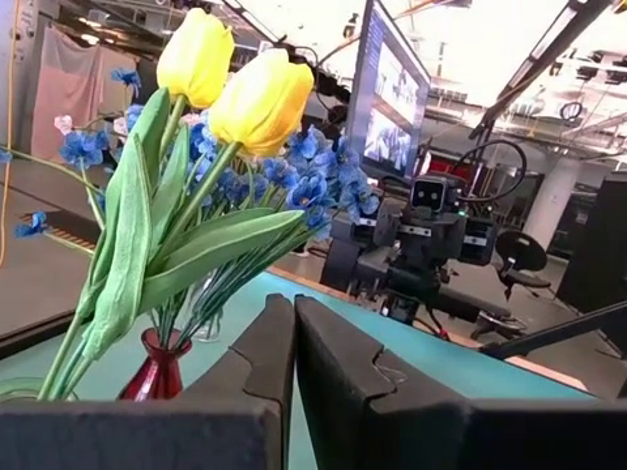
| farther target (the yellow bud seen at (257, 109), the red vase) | The red vase. |
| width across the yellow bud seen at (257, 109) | 0.034m. |
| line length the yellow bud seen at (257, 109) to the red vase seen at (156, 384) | 0.264m. |
